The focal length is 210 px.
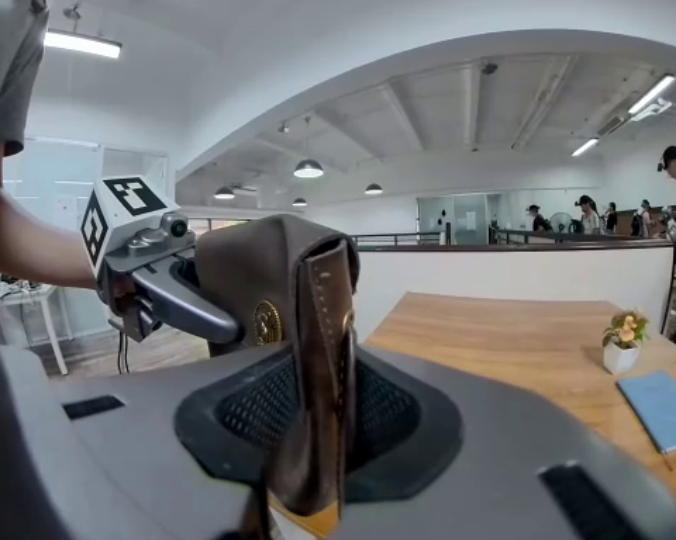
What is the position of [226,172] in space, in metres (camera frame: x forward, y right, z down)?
(4.889, -3.018, -2.559)

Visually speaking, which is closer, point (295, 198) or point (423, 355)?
point (423, 355)

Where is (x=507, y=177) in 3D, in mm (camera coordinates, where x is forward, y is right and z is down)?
(4861, 4947, -2473)

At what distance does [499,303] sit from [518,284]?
5.29 inches

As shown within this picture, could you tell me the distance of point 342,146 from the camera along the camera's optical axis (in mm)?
4923

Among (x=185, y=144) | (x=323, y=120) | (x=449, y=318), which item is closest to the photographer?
(x=449, y=318)

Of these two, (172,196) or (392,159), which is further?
(392,159)

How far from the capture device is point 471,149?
4.915 metres

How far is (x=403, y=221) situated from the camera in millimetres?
6229

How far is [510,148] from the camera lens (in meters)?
4.577

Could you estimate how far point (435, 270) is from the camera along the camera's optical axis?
1017mm

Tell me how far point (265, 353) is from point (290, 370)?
0.015 m

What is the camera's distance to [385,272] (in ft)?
3.815

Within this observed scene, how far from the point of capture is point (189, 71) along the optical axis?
1.789 m

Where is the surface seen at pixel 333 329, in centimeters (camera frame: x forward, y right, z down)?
(9.8, -0.2, 2.8)

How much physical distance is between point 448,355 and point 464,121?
561.4 cm

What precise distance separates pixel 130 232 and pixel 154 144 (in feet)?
11.651

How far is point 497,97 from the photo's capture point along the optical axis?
2807 mm

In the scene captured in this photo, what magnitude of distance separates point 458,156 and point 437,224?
2.168m

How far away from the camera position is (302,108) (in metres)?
1.461

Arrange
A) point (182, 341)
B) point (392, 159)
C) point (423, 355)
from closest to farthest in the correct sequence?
point (423, 355) → point (182, 341) → point (392, 159)

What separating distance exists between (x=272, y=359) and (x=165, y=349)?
2.661 metres

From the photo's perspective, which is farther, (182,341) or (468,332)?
(182,341)
